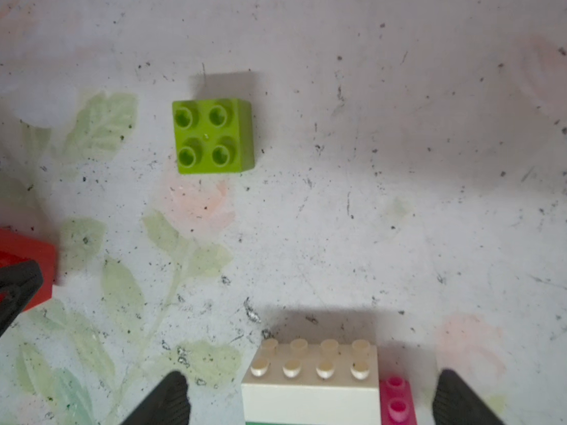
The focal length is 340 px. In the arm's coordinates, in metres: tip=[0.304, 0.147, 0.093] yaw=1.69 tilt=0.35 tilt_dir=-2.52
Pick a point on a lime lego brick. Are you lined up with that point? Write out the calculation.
Lime lego brick: at (213, 123)
Spot straight below the gripper: (341, 270)
Error right in the image ~ -0.056 m
Error up in the image ~ 0.069 m
Image right, in the arm's axes = (cos(yaw), sin(yaw)) = (cos(1.69), sin(1.69)) = (-0.119, 0.993)
Image up, in the arm's axes = (-sin(yaw), cos(yaw)) = (-0.993, -0.119)
Move = error right * image right + error up * image up = -0.056 * (-0.119, 0.993) + 0.069 * (-0.993, -0.119) = (-0.062, -0.064) m
Target = tip + move = (0.304, 0.147) + (-0.062, -0.064) = (0.242, 0.083) m
Distance to move = sqrt((-0.062)**2 + (-0.064)**2) = 0.089 m
Lined up (within 0.02 m)? 0.089 >= 0.02, so no
